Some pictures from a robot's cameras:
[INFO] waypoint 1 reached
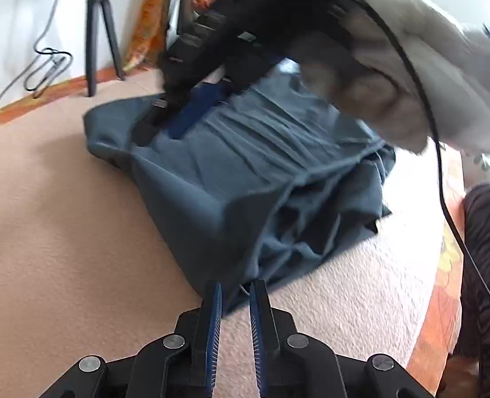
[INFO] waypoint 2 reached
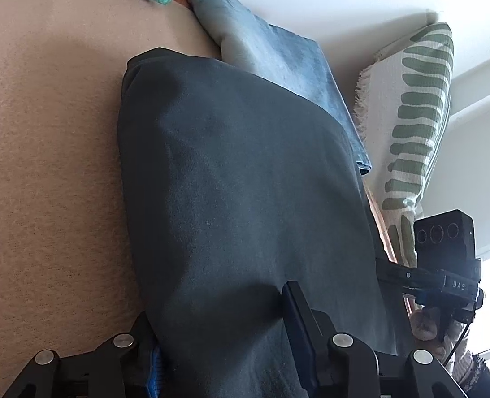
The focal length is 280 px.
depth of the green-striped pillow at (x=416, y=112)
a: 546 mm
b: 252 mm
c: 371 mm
a
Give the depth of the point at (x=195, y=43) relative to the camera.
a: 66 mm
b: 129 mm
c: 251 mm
c
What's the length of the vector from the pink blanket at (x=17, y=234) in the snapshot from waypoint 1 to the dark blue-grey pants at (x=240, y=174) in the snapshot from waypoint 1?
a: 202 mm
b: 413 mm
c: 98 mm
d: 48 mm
a
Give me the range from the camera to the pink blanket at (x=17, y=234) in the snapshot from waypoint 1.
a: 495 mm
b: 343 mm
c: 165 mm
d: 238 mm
c
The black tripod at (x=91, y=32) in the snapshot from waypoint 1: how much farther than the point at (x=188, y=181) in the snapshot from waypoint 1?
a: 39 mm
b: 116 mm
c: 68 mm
c
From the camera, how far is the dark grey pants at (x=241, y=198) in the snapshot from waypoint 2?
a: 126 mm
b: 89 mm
a
